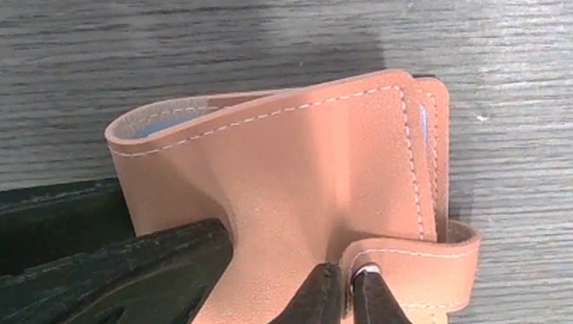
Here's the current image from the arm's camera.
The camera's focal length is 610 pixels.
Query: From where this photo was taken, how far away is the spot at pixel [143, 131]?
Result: 0.146 metres.
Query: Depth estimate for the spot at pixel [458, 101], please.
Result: 0.151 metres.
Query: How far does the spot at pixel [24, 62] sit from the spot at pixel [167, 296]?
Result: 0.065 metres.
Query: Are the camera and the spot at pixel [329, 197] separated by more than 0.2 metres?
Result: No.
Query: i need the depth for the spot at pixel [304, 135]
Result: 0.138 metres.
